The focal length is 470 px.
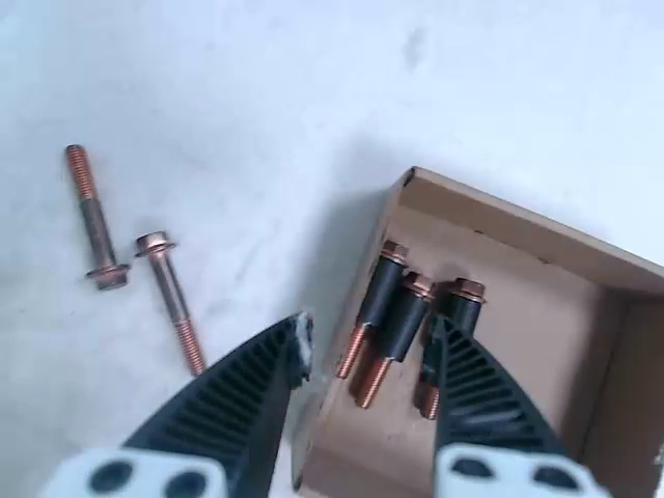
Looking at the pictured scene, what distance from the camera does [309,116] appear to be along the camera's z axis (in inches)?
9.40

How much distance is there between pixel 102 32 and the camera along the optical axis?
0.229 meters

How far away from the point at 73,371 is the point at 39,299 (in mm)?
37

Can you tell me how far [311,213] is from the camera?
0.760 ft

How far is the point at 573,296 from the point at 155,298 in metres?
0.212

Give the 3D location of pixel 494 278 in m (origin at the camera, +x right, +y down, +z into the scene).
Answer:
(0.080, 0.015, 0.245)

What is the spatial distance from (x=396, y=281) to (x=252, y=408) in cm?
13.8

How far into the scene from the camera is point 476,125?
0.249 m

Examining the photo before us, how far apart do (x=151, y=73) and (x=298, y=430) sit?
7.35 inches

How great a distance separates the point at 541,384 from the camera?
247mm

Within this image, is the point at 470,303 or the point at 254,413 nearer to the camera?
the point at 254,413

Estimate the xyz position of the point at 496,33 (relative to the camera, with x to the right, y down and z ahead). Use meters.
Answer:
(0.083, -0.115, 0.251)

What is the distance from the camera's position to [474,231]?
0.243 meters

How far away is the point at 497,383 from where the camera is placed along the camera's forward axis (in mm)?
97

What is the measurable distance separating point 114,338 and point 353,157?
0.145 metres

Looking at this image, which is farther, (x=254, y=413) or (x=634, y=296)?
(x=634, y=296)

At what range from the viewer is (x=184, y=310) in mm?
225

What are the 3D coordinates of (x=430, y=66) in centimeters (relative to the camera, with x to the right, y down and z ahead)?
(4.6, -9.6, 24.7)

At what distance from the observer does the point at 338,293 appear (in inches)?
9.07

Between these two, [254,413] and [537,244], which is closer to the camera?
[254,413]
